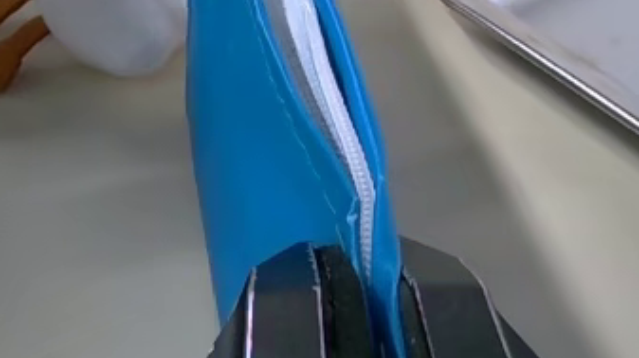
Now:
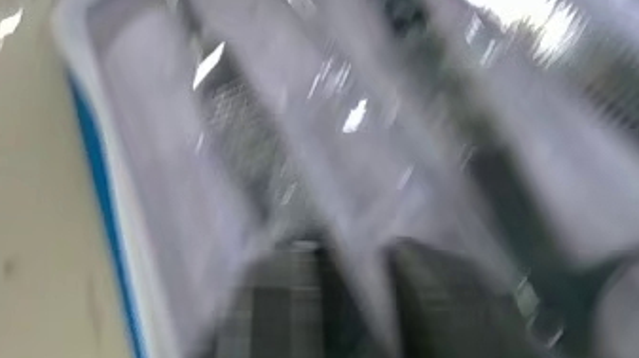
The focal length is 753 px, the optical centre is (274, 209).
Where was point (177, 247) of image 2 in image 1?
out of view
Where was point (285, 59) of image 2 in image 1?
[72, 269]
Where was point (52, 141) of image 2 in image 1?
out of view
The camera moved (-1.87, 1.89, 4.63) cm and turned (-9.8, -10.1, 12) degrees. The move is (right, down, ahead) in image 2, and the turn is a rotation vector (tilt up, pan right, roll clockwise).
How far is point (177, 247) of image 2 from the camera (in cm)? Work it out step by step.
Match in image 1: out of view, so can't triangulate
Depth ≈ 13.2 cm
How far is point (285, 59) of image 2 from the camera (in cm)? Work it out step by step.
Match in image 1: (72, 269)
Lens distortion: small
Corrected for the turn = (72, 269) rotated by (9.8, 10.1, -12) degrees = (212, 166)
Shift in y = 166 − 59 = 107 px
Pixels from centre = 166 − 209 = -43 px
Depth = (focal length × move down − pixels from centre × move ahead) / shift = (753 × 1.89 − (-43) × 4.63) / 107 = (1423.17 − (-199.09)) / 107 = 1622.26 / 107 = 15.2 cm
